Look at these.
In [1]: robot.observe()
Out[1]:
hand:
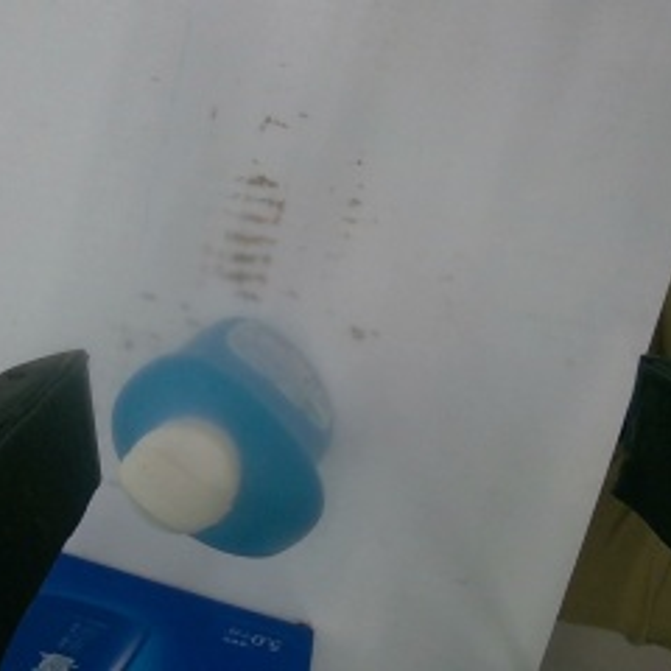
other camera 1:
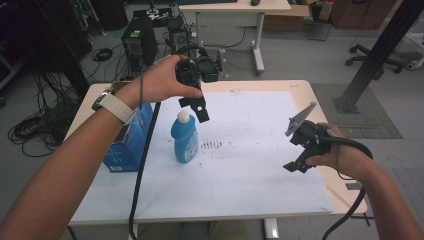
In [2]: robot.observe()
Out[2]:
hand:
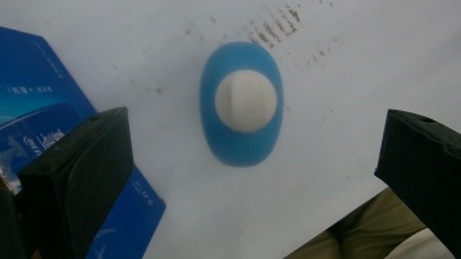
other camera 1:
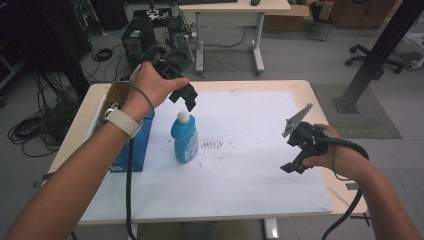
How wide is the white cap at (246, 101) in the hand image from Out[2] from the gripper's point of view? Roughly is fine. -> 32 millimeters
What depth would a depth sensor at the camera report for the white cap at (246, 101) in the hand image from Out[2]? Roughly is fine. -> 145 millimeters
